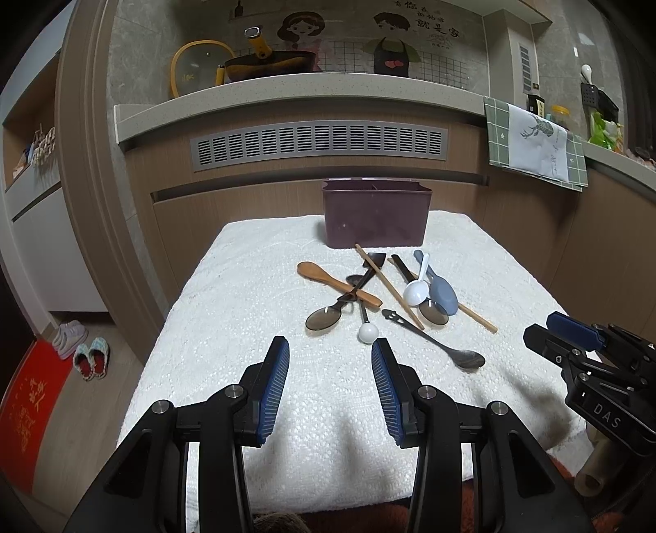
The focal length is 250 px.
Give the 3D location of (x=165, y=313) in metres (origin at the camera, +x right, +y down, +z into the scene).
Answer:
(-0.490, 0.108, 0.634)

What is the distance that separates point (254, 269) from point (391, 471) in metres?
0.33

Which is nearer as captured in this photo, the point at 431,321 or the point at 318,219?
the point at 431,321

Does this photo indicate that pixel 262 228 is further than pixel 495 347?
Yes

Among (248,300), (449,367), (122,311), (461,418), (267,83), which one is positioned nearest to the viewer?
(461,418)

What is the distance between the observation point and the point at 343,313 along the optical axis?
0.30 metres

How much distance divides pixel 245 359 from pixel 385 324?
0.16 m

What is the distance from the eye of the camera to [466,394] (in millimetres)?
195

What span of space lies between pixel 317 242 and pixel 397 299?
199mm

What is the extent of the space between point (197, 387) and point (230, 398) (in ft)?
0.59

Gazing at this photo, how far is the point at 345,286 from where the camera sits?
1.070 feet

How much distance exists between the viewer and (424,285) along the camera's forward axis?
0.31 meters

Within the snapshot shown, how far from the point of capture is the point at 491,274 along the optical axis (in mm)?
355

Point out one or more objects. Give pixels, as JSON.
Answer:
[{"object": "checkered towel", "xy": [533, 144]}]

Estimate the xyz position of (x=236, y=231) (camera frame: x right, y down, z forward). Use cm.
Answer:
(-19.8, -9.9, 50.8)

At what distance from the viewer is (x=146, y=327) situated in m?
0.56

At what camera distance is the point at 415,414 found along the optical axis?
0.07 metres

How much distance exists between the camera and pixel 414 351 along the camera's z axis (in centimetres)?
24.5
